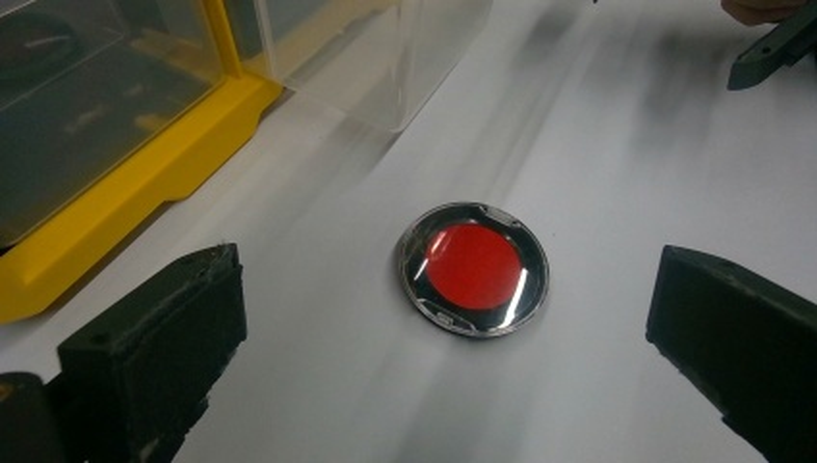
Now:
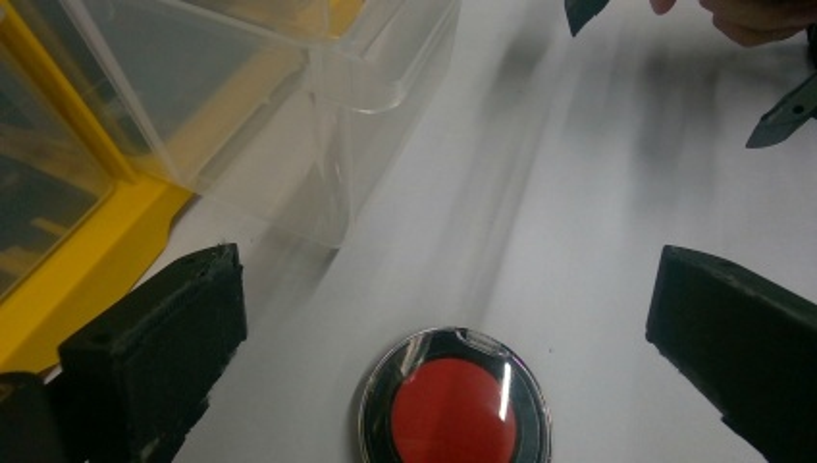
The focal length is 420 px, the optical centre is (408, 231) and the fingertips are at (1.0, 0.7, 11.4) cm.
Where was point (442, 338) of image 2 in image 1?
[468, 210]
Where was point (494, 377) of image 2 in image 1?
[507, 239]
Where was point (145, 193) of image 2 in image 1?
[247, 86]
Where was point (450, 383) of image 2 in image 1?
[472, 240]
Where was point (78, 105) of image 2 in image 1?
[218, 3]
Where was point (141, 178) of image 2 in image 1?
[245, 75]
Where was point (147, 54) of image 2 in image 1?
out of view
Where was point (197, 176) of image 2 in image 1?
[289, 77]
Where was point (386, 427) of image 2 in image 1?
[421, 264]
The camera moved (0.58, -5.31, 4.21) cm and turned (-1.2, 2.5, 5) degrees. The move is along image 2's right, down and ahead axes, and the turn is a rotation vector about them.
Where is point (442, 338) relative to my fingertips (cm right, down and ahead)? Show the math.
Match in image 1: (468, 210)
Lens distortion: small
Corrected for the turn = (468, 210) rotated by (1.2, -2.5, -5) degrees = (447, 197)
Disparity in y = 197 - 338 = -141 px
Pixels from centre = 197 - 231 = -34 px
Depth = (focal length · move down - pixels from centre · move ahead) / disparity = (420 · (-5.31) - (-34) · 4.21) / (-141) = (-2230.2 - (-143.14)) / (-141) = -2087.06 / (-141) = 14.8 cm
Right of the camera = (x - centre x) · depth / focal length = (442 - 408) · 14.8 / 420 = 1.2 cm
Down from the camera = (y - centre y) · depth / focal length = (338 - 231) · 14.8 / 420 = 3.8 cm
Offset = (right, down, depth) - fingertips = (1.2, 3.8, 14.8) - (1.0, 0.7, 11.4) = (0.2, 3.1, 3.4) cm
Between the fingers? no
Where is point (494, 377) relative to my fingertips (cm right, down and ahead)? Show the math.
Match in image 1: (507, 239)
Lens distortion: small
Corrected for the turn = (507, 239) rotated by (1.2, -2.5, -5) degrees = (488, 222)
Disparity in y = 222 - 377 = -155 px
Pixels from centre = 222 - 231 = -9 px
Depth = (focal length · move down - pixels from centre · move ahead) / disparity = (420 · (-5.31) - (-9) · 4.21) / (-155) = (-2230.2 - (-37.89)) / (-155) = -2192.31 / (-155) = 14.1 cm
Right of the camera = (x - centre x) · depth / focal length = (494 - 408) · 14.1 / 420 = 2.9 cm
Down from the camera = (y - centre y) · depth / focal length = (377 - 231) · 14.1 / 420 = 4.9 cm
Offset = (right, down, depth) - fingertips = (2.9, 4.9, 14.1) - (1.0, 0.7, 11.4) = (1.9, 4.2, 2.7) cm
Between the fingers? no
